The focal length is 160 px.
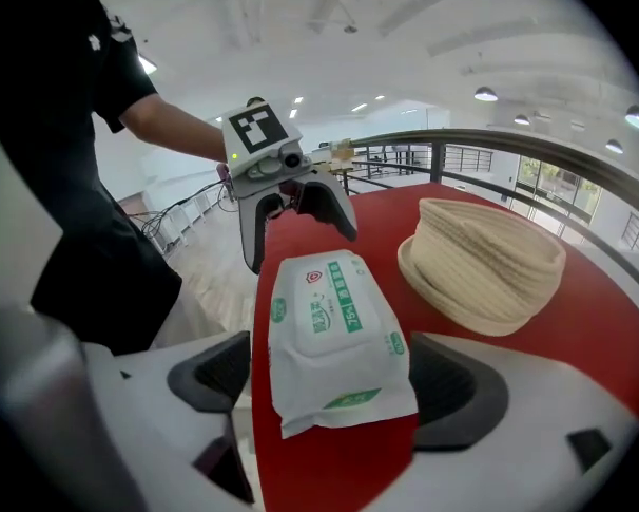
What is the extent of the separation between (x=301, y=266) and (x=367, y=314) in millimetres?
98

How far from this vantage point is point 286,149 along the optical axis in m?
0.16

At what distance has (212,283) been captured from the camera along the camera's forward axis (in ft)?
5.85

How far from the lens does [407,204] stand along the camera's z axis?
49.5cm

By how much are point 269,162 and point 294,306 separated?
164 mm

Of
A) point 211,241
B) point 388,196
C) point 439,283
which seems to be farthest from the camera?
point 211,241

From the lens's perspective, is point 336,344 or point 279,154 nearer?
point 336,344

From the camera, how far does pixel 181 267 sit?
2247 mm

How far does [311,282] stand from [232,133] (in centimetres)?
18.5

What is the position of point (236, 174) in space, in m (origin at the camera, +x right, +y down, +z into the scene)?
(-0.096, -0.094, 0.160)

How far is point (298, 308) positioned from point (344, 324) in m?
0.05

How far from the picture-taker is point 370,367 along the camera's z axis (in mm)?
99

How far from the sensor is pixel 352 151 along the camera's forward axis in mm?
1528

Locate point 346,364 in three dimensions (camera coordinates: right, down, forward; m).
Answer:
(0.020, 0.081, 0.104)

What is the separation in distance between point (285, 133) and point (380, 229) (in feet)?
1.02

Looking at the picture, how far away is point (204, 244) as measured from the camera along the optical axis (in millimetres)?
2900

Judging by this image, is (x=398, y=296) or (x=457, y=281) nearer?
(x=457, y=281)

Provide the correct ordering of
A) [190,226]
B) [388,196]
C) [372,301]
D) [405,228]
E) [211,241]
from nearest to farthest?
[372,301] < [405,228] < [388,196] < [211,241] < [190,226]

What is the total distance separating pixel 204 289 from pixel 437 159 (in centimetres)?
253.1

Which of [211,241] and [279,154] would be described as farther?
[211,241]

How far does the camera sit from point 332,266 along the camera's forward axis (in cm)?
17.9

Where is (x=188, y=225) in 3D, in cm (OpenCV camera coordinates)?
(-396.6, -91.6, 396.1)

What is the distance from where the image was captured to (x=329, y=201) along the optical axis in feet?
0.69
